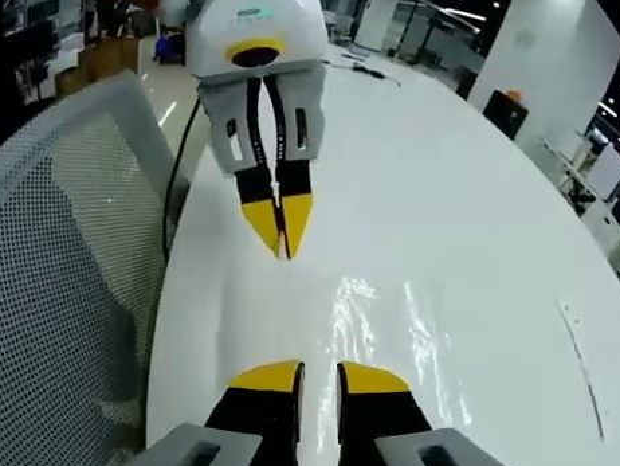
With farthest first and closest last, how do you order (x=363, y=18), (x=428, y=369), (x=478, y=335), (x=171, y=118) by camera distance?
1. (x=363, y=18)
2. (x=171, y=118)
3. (x=478, y=335)
4. (x=428, y=369)

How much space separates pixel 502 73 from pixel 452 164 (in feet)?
8.333

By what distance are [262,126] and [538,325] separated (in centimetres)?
55.7

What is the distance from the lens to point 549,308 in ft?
1.104

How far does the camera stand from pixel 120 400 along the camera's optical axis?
0.148 metres

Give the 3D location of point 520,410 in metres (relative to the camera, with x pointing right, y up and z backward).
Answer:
(0.239, -0.208, -0.210)

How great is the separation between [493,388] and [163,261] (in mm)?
378

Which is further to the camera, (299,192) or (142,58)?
(142,58)

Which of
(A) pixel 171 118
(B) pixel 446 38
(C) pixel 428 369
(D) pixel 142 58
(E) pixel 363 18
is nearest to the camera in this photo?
(C) pixel 428 369

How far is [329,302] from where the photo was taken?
10.47 inches

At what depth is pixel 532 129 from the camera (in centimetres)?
186.9

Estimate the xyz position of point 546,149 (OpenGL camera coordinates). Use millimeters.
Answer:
(2196, 757, -1865)

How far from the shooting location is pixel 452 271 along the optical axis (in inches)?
13.27

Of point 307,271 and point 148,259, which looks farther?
point 307,271

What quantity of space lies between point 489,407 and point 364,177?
0.364 m

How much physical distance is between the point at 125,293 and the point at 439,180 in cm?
53.0

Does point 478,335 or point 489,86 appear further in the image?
point 489,86

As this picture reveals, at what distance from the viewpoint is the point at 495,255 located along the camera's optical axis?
388mm

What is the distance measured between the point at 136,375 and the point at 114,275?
0.083m

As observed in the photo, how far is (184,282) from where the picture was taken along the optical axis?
23.8 cm

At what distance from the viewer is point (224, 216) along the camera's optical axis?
0.305 m

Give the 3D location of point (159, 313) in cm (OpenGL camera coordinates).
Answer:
(-12.9, -6.9, -21.1)

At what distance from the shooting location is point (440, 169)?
0.537 meters
